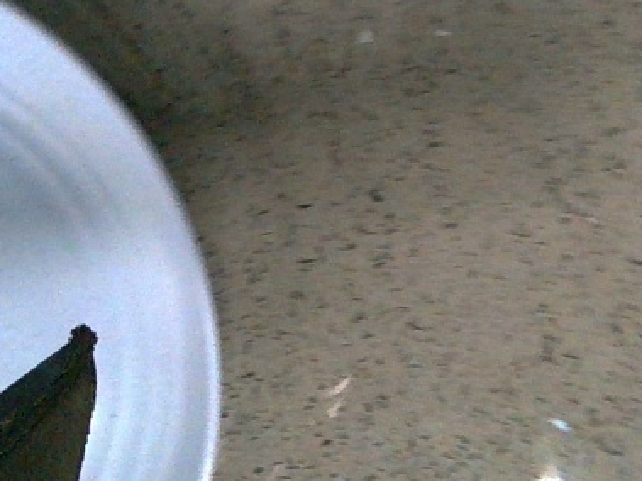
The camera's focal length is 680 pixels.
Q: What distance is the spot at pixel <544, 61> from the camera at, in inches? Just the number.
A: 7.6
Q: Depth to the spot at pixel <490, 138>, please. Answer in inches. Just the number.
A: 7.6
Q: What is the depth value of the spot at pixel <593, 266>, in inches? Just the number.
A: 7.6
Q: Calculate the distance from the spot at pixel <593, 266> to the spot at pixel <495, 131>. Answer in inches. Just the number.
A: 1.9
